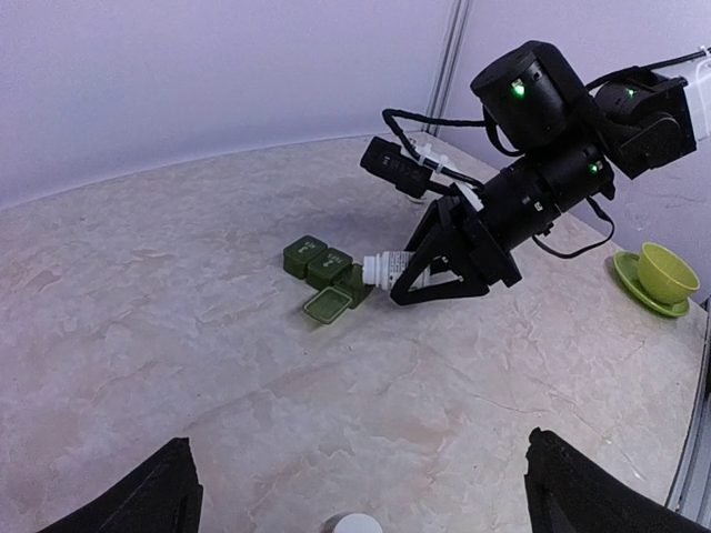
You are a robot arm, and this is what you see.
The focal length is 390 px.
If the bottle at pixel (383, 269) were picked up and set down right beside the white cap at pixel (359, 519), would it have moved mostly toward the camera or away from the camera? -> Toward the camera
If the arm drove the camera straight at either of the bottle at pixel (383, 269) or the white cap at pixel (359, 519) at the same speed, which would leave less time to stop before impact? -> The white cap
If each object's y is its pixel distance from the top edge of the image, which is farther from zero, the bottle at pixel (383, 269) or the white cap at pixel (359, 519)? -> The white cap
